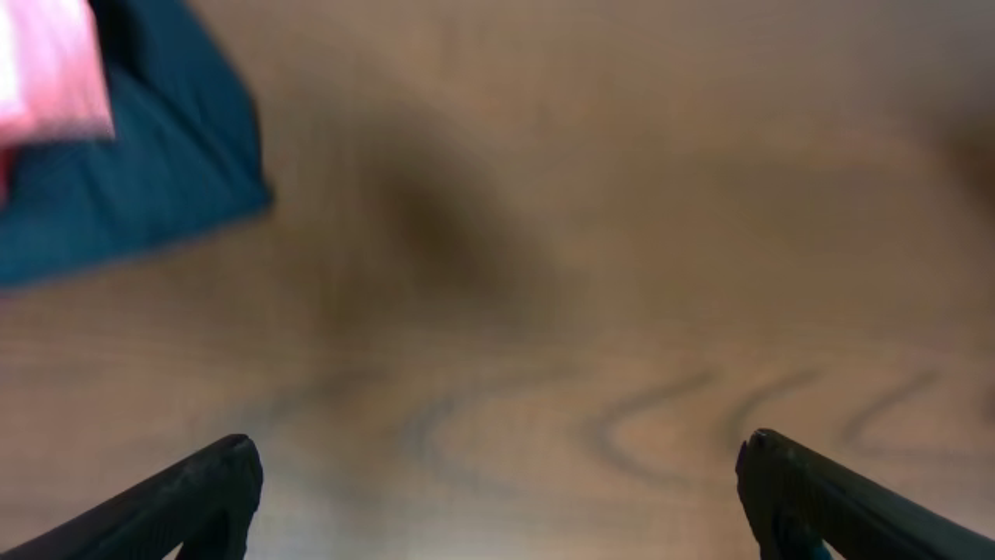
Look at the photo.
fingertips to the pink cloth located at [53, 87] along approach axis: 0.145 m
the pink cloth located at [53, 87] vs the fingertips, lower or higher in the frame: Higher
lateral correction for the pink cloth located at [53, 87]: Left
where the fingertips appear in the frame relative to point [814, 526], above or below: Above
